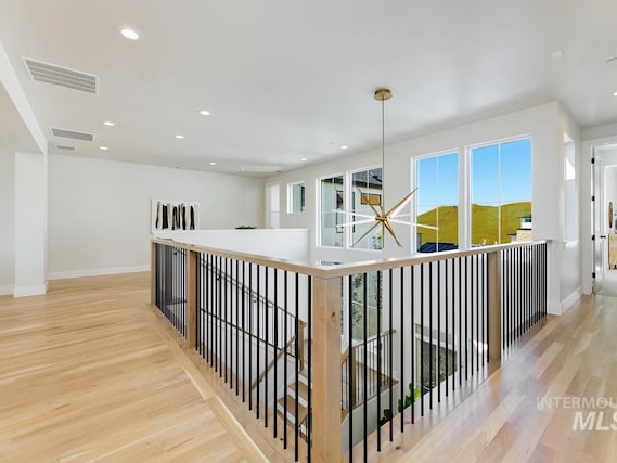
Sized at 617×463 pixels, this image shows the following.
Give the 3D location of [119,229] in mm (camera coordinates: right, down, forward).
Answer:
(-4404, -57, 7428)

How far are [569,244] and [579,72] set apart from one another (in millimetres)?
2310

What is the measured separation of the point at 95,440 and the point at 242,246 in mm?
4599

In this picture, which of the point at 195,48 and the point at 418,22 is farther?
the point at 195,48

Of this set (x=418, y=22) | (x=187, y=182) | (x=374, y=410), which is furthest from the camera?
(x=187, y=182)

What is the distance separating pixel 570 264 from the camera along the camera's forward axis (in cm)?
412

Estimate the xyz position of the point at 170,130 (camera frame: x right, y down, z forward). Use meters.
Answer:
(-2.17, -1.60, 4.98)

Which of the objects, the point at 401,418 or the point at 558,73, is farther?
the point at 558,73

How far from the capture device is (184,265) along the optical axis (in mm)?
3273

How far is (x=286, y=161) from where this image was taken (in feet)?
23.4

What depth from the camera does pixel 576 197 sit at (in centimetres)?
436

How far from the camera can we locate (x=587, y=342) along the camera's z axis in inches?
107

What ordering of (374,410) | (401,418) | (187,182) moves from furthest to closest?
(187,182)
(374,410)
(401,418)

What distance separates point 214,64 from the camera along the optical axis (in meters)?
2.94

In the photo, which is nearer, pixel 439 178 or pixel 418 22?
pixel 418 22

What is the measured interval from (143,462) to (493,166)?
16.4ft

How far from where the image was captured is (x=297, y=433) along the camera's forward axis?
1.47m

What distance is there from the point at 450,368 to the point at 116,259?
7.48m

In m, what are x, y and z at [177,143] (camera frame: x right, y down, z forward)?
(-2.39, -1.62, 5.76)

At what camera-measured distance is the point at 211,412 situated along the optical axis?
1.92 meters

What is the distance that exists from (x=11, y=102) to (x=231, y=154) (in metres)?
3.67

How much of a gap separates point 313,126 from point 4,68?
329cm

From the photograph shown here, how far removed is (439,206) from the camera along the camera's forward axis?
199 inches
